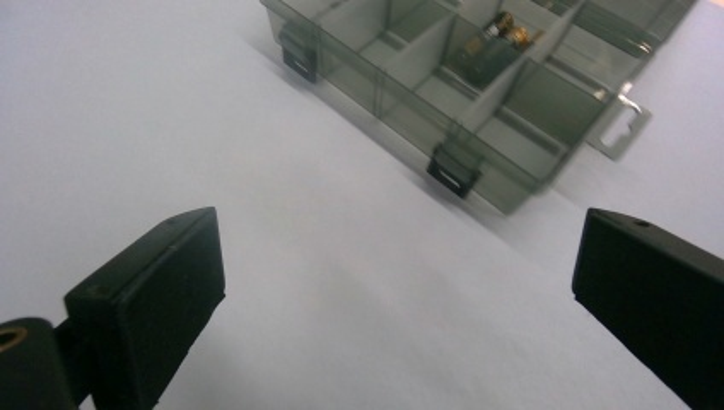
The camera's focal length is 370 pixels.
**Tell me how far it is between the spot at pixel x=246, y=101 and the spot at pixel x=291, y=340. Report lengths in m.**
It's about 0.147 m.

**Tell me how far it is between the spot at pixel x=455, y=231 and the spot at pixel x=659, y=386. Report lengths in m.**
It's about 0.115 m.

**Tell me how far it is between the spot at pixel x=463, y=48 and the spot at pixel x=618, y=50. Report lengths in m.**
It's about 0.098 m.

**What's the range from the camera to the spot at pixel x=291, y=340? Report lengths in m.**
The spot at pixel x=291, y=340 sits about 0.174 m away.

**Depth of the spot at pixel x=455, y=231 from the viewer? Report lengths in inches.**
7.8 in, roughly.

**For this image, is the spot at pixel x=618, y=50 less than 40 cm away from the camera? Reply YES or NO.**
YES

